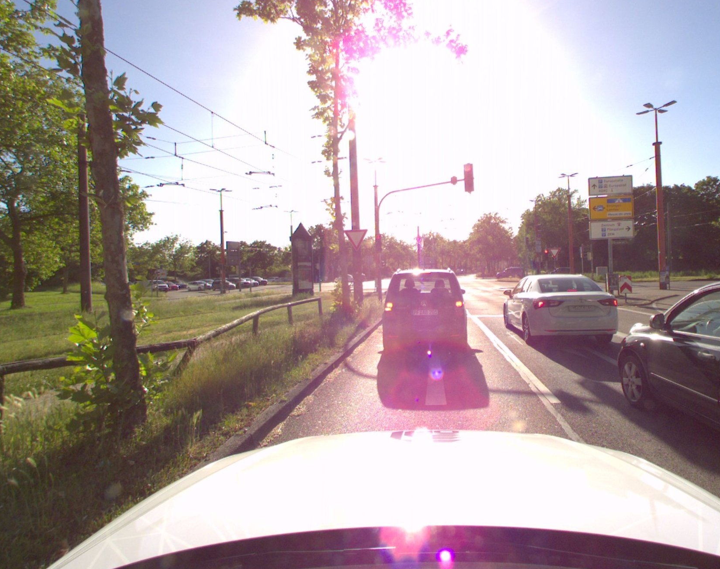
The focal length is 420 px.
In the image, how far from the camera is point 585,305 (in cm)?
762

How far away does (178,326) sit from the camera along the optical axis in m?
13.7

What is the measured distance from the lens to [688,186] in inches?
2414

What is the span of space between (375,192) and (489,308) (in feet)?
82.0

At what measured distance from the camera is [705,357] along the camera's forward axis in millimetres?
3126

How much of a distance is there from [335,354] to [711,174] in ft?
259

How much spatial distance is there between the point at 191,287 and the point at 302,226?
141 feet

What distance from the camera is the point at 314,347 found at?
776 centimetres

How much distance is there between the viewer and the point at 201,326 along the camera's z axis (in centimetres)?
1310

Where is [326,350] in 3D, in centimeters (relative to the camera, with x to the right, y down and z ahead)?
(-54, 117, 774)

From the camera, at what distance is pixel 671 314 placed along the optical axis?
385 centimetres

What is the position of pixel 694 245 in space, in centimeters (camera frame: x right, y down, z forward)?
(5096, -576, 5738)

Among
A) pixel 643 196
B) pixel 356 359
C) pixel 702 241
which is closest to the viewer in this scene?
pixel 356 359

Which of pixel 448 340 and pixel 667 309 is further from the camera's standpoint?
pixel 448 340

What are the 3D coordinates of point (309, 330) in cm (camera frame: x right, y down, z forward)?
(-94, 90, 855)

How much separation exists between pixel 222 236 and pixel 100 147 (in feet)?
172

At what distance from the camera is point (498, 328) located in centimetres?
1102

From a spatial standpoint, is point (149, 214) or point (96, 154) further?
point (149, 214)

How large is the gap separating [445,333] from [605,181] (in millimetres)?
17843

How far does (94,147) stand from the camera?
401 centimetres

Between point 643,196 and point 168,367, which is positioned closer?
point 168,367

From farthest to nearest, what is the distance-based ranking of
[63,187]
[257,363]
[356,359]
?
[63,187] → [356,359] → [257,363]

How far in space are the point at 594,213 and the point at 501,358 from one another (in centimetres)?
1736
